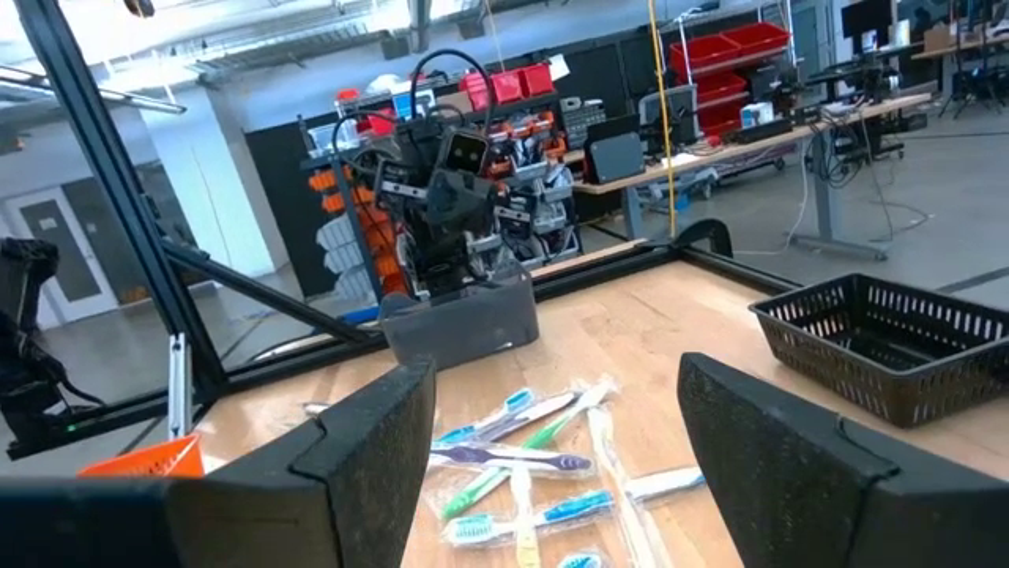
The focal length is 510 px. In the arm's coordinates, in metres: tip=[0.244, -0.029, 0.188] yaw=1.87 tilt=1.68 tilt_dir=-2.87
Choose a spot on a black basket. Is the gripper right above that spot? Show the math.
Black basket: at (902, 346)
Where the gripper would land: below the picture
Offset right in the picture: about 0.275 m
Offset up in the picture: about 0.287 m
Picture right, in the arm's axes = (cos(yaw), sin(yaw)) = (cos(1.87), sin(1.87)) = (-0.295, 0.956)
Picture up, in the arm's axes = (-sin(yaw), cos(yaw)) = (-0.956, -0.295)
Move = offset right * picture right + offset up * picture up = 0.275 * (-0.295, 0.956) + 0.287 * (-0.956, -0.295) = (-0.355, 0.178) m
Goal = tip + move = (0.244, -0.029) + (-0.355, 0.178) = (-0.111, 0.149) m
Distance to move = sqrt((-0.355)^2 + 0.178^2) = 0.397 m
Lined up (within 0.02 m)? 0.397 >= 0.02, so no
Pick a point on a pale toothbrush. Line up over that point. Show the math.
Pale toothbrush: at (521, 401)
Where the gripper would land: below the picture
Offset right in the picture: about -0.045 m
Offset up in the picture: about 0.342 m
Picture right, in the arm's axes = (cos(yaw), sin(yaw)) = (cos(1.87), sin(1.87)) = (-0.295, 0.956)
Picture up, in the arm's axes = (-sin(yaw), cos(yaw)) = (-0.956, -0.295)
Move = offset right * picture right + offset up * picture up = -0.045 * (-0.295, 0.956) + 0.342 * (-0.956, -0.295) = (-0.314, -0.144) m
Goal = tip + move = (0.244, -0.029) + (-0.314, -0.144) = (-0.070, -0.173) m
Distance to move = sqrt((-0.314)^2 + (-0.144)^2) = 0.345 m
Lined up to begin with (within 0.02 m)? 0.345 >= 0.02, so no
